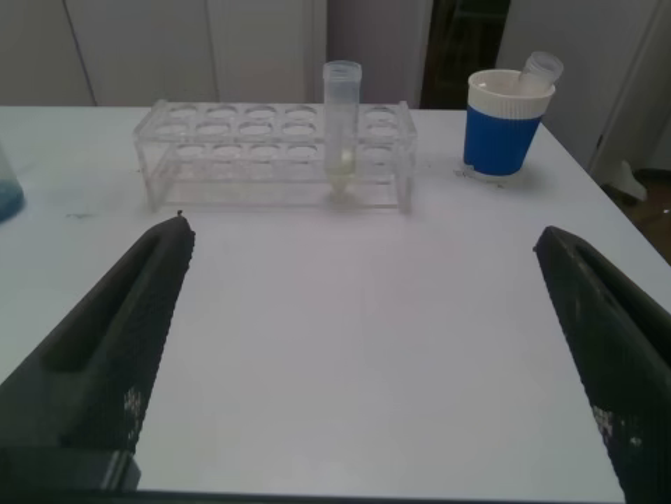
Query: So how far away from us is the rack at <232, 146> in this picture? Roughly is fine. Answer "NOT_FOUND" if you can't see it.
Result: I'd say 15 inches.
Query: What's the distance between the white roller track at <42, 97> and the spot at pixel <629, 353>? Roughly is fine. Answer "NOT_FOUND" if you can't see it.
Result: NOT_FOUND
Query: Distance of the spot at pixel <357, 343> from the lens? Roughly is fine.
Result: 12 inches from the camera.
